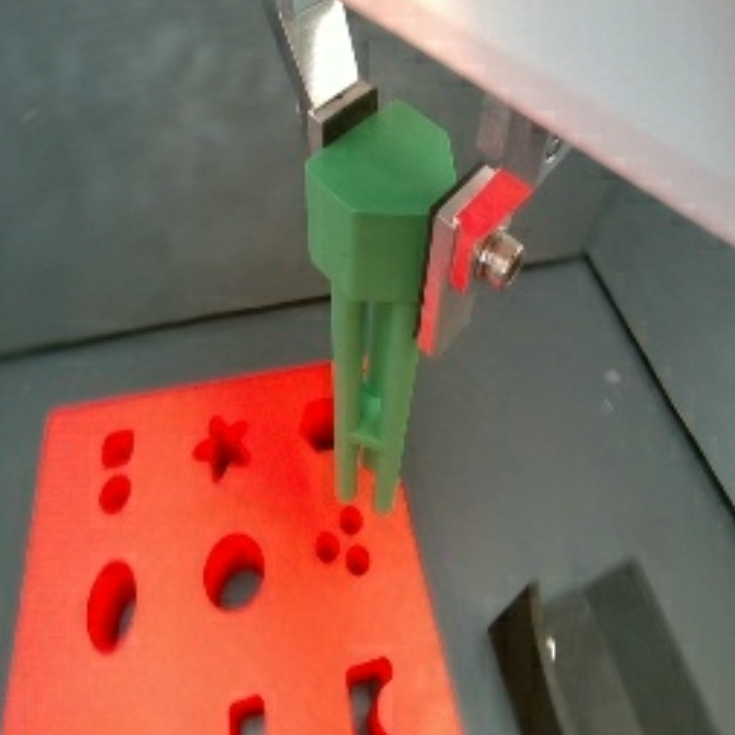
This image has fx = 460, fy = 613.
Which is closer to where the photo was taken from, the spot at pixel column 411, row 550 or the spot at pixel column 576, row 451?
the spot at pixel column 411, row 550
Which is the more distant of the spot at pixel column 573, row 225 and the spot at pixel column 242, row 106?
the spot at pixel column 573, row 225
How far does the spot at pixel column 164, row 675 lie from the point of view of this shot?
approximately 24.0 cm
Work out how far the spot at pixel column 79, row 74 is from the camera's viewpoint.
approximately 35.5 cm
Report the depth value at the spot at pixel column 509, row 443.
approximately 39.0 cm
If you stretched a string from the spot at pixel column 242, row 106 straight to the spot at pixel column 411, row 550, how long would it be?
approximately 30.7 cm
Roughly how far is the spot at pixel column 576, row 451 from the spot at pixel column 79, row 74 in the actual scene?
approximately 47.1 cm
